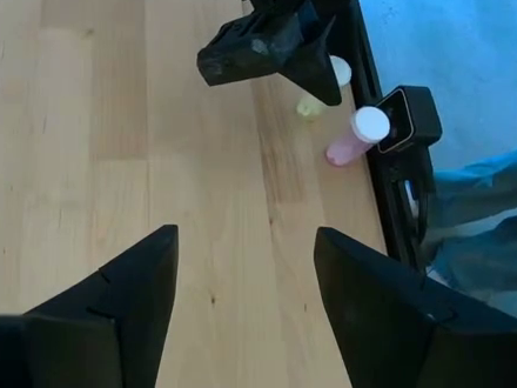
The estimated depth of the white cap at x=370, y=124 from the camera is 27.4 cm.
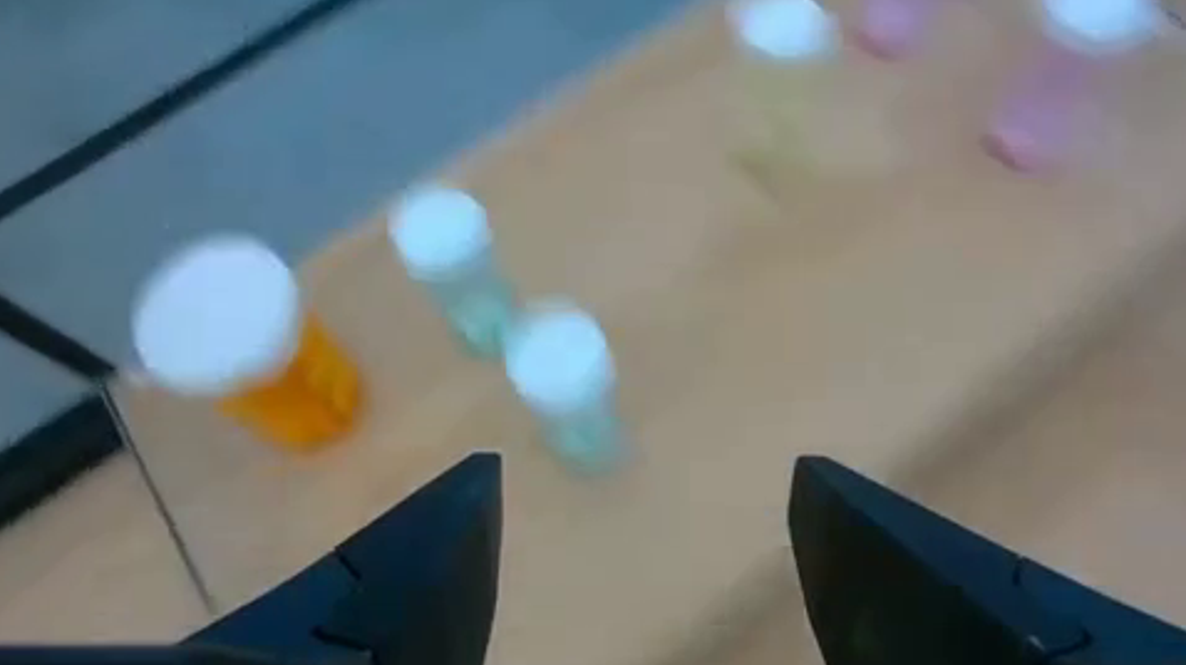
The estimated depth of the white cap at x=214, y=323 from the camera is 21.8 cm.
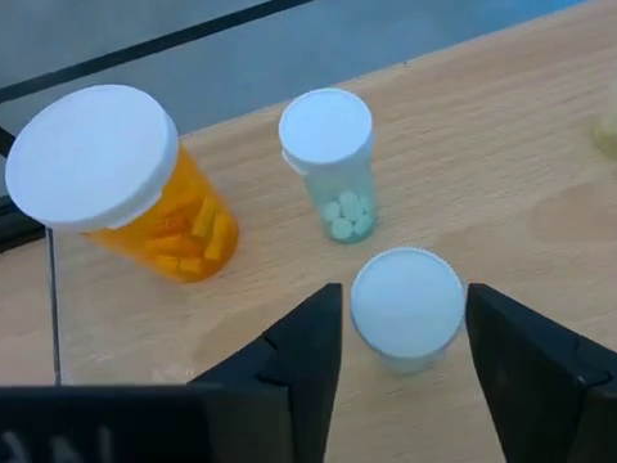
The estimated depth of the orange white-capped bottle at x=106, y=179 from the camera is 11.0 cm.
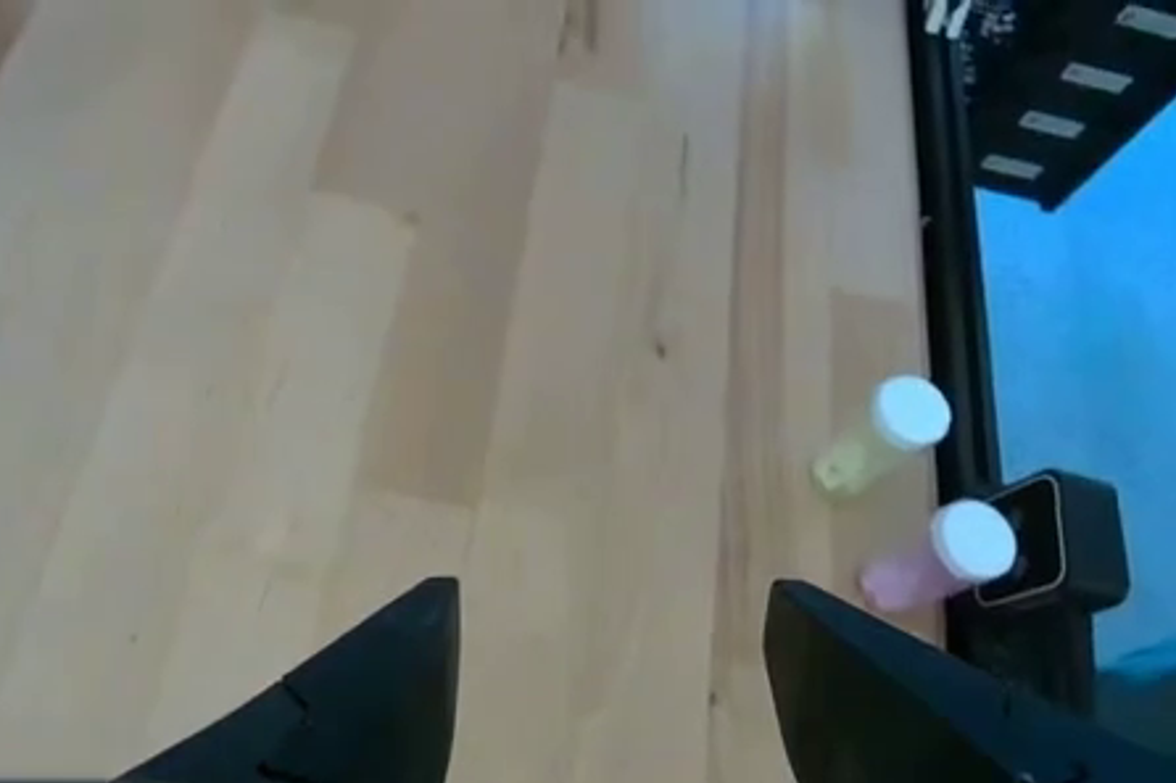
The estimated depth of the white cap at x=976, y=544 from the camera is 27.9 cm.
